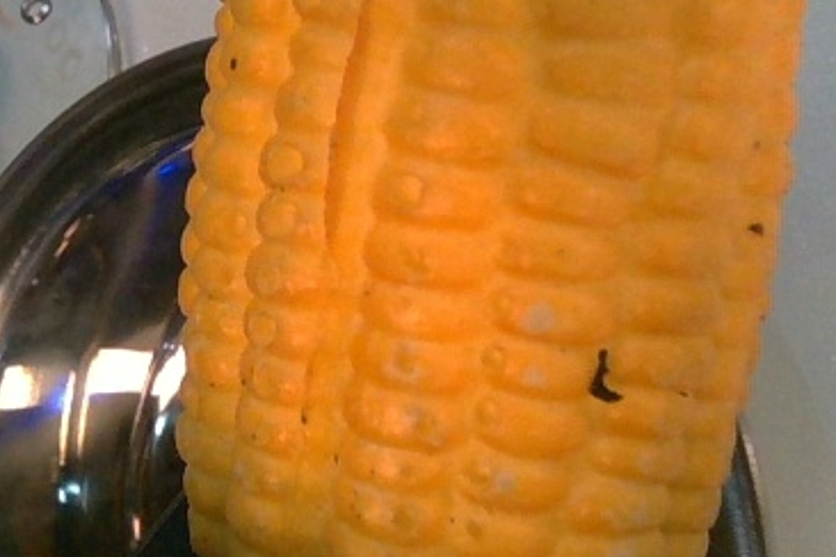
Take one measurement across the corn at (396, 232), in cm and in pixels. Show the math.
Real size ≈ 4.4 cm
Opposite edges: (188, 207), (770, 277)
Apparent size = √((770 − 188)² + (277 − 207)²) = 586 px
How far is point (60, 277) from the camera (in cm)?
25.6
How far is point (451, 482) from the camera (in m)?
0.062
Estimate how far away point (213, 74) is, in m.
0.071
